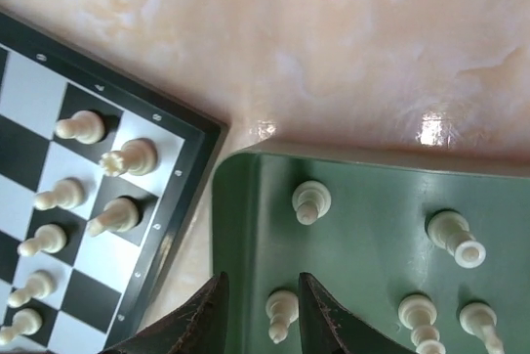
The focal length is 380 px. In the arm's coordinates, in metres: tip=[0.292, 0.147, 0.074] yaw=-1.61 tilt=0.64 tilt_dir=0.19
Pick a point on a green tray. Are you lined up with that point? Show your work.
Green tray: at (369, 250)
Where the gripper would land if lowered straight down: (283, 238)
Gap right in the image ≈ 0.045 m
Gap up in the image ≈ -0.004 m
Image right, in the arm's axes = (cos(yaw), sin(yaw)) = (cos(-1.61), sin(-1.61)) = (-0.039, -0.999)
Image up, in the arm's axes = (-sin(yaw), cos(yaw)) = (0.999, -0.039)
Move = gap right × image right + gap up × image up = 0.045 × (-0.039, -0.999) + (-0.004) × (0.999, -0.039) = (-0.006, -0.045) m
Target = tip + move = (0.292, 0.147) + (-0.006, -0.045) = (0.286, 0.102) m
Length of the move = √((-0.006)² + (-0.045)²) = 0.045 m
Lined up (within 0.02 m)? 0.045 ≥ 0.02, so no
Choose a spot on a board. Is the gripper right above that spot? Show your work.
Board: at (24, 81)
Where the gripper would land if lowered straight down: (283, 238)
Gap right in the image ≈ -0.128 m
Gap up in the image ≈ 0.079 m
Image right, in the arm's axes = (cos(yaw), sin(yaw)) = (cos(-1.61), sin(-1.61)) = (-0.039, -0.999)
Image up, in the arm's axes = (-sin(yaw), cos(yaw)) = (0.999, -0.039)
Move = gap right × image right + gap up × image up = -0.128 × (-0.039, -0.999) + 0.079 × (0.999, -0.039) = (0.084, 0.125) m
Target = tip + move = (0.292, 0.147) + (0.084, 0.125) = (0.376, 0.272) m
Length of the move = √(0.084² + 0.125²) = 0.151 m
Lined up (within 0.02 m)? 0.151 ≥ 0.02, so no
